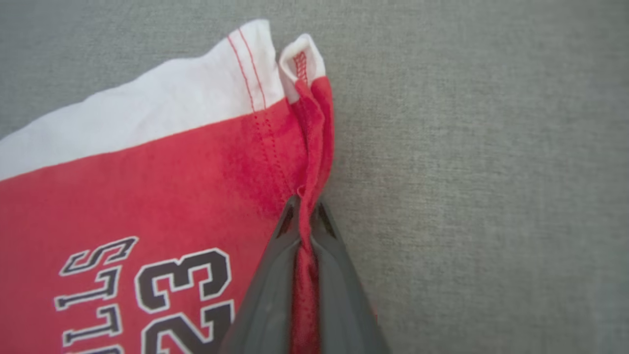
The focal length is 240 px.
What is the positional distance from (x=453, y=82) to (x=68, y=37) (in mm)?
230

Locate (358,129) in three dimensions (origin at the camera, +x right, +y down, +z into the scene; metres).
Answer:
(0.019, -0.030, 0.108)

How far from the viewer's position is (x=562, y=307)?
8.6 centimetres

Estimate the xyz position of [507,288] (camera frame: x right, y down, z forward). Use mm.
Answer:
(73, 36, 89)

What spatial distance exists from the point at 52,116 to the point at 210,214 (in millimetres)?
118

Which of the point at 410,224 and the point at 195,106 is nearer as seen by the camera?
the point at 410,224

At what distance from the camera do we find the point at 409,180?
0.101 metres

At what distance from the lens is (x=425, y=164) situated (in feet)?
0.333

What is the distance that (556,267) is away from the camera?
8.9cm

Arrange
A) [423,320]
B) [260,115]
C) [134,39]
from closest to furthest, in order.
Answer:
[423,320]
[260,115]
[134,39]

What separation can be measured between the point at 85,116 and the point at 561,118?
0.766ft

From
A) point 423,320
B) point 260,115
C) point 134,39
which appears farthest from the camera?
point 134,39

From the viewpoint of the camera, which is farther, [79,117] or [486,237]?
[79,117]

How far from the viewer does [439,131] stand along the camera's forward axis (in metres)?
0.104

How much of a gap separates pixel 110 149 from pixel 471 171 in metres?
0.171

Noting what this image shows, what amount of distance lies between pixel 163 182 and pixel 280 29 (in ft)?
0.320

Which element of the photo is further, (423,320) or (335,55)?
(335,55)

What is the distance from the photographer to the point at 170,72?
12.6 cm

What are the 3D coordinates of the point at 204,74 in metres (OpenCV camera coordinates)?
(-0.057, -0.062, 0.122)

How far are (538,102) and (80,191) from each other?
21.6 cm

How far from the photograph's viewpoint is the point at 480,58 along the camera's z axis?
0.359 feet

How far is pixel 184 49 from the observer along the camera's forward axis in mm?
129

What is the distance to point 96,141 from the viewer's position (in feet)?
0.396
